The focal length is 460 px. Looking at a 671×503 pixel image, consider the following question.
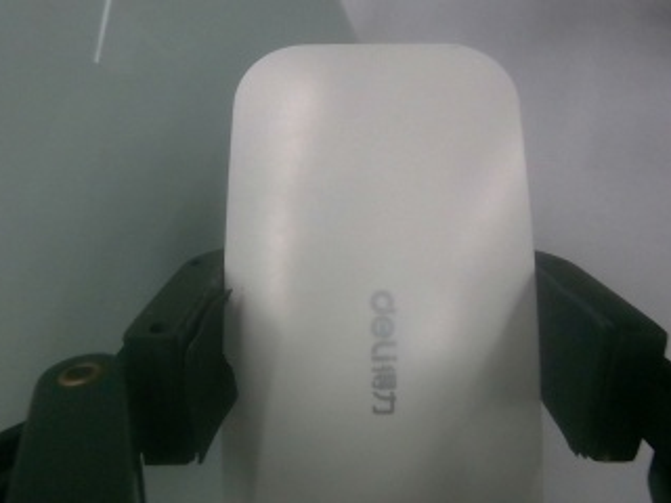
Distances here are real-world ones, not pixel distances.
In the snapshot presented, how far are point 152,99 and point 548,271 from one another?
0.114 m

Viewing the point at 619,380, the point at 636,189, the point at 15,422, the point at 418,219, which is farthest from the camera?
the point at 636,189

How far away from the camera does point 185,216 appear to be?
144 mm

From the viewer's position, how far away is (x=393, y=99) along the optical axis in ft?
0.308

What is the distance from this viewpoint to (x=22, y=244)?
108 millimetres

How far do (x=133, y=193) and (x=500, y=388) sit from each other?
10.7 centimetres

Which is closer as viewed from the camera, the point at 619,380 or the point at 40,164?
the point at 619,380

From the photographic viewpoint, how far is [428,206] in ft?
0.295

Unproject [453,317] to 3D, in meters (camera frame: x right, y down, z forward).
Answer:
(0.022, 0.013, 0.087)

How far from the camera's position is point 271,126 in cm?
9.3

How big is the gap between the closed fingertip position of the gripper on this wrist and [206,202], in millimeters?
66

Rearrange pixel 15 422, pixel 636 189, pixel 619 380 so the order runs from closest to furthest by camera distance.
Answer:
1. pixel 619 380
2. pixel 15 422
3. pixel 636 189

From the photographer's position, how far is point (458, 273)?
0.088 m

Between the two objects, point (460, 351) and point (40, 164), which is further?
point (40, 164)

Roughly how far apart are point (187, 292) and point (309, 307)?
0.073 ft

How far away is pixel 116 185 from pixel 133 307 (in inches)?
1.40

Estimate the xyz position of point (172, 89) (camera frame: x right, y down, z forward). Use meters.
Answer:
(-0.049, -0.049, 0.135)

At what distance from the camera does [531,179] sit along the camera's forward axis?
0.235m

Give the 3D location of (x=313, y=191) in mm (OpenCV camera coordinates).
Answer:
(-4, -12, 90)

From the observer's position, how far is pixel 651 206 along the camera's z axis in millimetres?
219

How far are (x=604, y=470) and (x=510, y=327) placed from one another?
13.2 cm

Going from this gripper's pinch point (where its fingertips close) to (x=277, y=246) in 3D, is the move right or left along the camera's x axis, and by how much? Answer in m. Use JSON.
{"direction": "left", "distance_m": 0.019}

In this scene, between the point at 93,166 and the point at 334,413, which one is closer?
the point at 334,413

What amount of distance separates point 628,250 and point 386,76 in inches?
6.82

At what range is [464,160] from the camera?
92mm

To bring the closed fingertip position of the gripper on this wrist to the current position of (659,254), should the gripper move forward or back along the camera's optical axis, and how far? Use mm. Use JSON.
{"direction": "forward", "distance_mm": 94}

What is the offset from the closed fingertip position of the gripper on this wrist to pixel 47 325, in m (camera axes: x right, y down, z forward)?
(-0.082, 0.011, 0.001)
